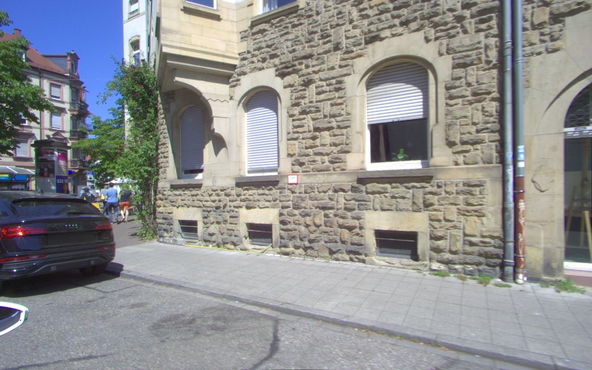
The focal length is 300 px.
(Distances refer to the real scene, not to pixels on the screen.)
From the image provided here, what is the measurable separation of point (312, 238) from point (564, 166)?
14.4 feet

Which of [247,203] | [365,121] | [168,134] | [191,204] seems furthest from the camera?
[168,134]

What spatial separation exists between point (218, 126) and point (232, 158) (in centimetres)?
84

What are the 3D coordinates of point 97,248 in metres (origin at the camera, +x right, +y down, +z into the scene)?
(-3.48, 0.98, 5.31)

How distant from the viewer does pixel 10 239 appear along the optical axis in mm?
4438

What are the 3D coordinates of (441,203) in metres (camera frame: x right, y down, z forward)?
(2.53, 0.22, 5.30)

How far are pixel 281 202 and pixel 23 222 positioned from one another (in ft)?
14.6

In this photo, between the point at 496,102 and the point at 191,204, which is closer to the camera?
the point at 496,102

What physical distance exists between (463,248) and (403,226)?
101 cm

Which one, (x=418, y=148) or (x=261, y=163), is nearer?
(x=261, y=163)

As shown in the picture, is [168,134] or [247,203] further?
[168,134]

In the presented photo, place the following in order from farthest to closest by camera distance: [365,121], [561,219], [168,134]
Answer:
[168,134] > [365,121] > [561,219]

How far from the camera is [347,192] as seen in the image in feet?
20.2

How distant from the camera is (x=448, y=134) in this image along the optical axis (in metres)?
5.28

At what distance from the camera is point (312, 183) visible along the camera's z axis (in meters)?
6.50

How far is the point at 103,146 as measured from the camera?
1005 inches

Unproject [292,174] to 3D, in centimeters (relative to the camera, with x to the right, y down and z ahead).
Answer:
(-9, -34, 677)

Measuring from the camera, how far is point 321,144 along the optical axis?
6.46 metres

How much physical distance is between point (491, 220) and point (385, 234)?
1.78 meters

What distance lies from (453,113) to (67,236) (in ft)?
22.3

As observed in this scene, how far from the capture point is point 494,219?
4925 millimetres

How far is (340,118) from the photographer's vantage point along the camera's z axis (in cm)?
628

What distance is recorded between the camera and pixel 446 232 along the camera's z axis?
524cm
